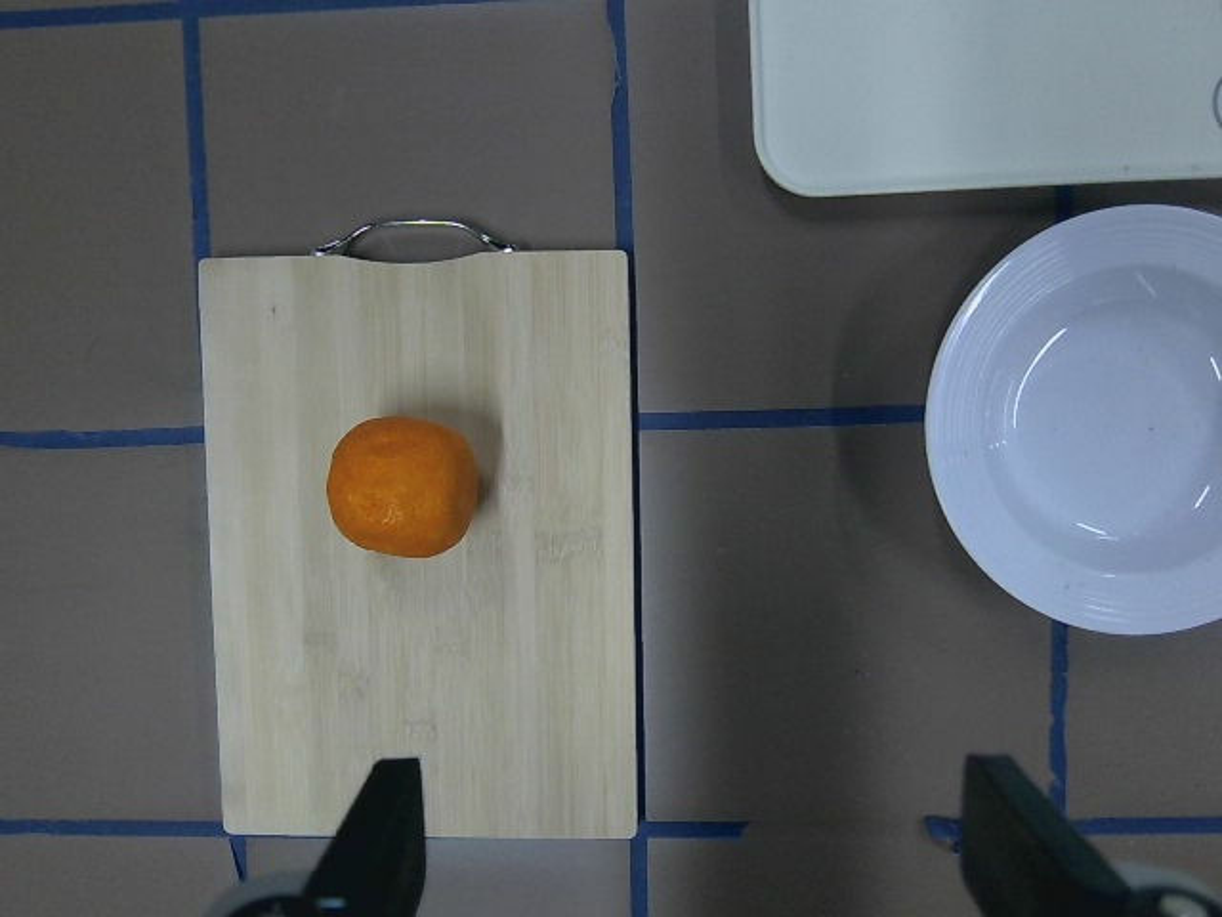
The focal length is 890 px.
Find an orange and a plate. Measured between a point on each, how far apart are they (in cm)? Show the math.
Orange: pixel (405, 476), depth: about 42.7 cm
Plate: pixel (1075, 402), depth: about 48.5 cm
Offset in the image plane: about 35.6 cm
Depth offset = 48.5 - 42.7 = 5.8 cm
Straight-line distance = sqrt(offset in the image plane^2 + depth offset^2) = sqrt(35.6^2 + 5.8^2) = 36.1 cm
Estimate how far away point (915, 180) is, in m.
0.481
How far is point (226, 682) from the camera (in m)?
0.504
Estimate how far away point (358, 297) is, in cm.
48.6
